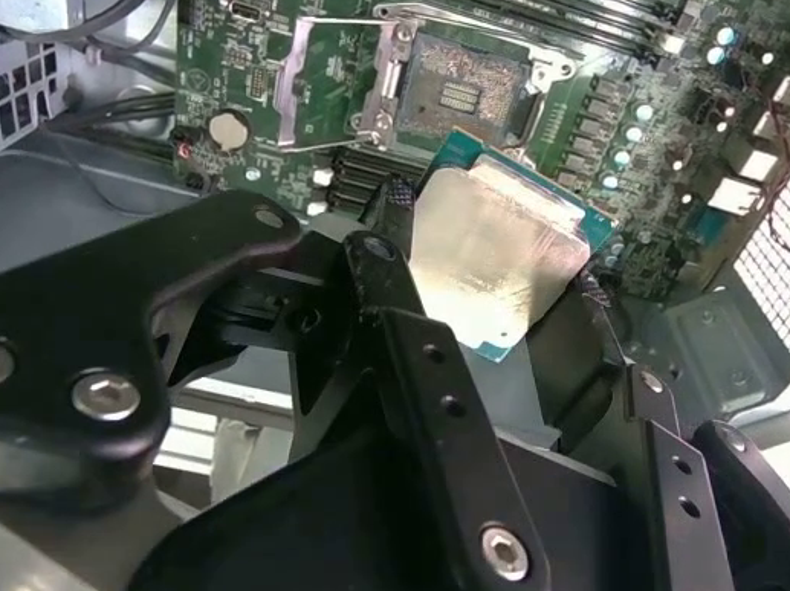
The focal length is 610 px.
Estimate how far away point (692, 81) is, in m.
0.30
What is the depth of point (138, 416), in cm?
6.1
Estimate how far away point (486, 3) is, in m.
0.28
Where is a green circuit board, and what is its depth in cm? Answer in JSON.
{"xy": [634, 115], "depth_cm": 31.3}
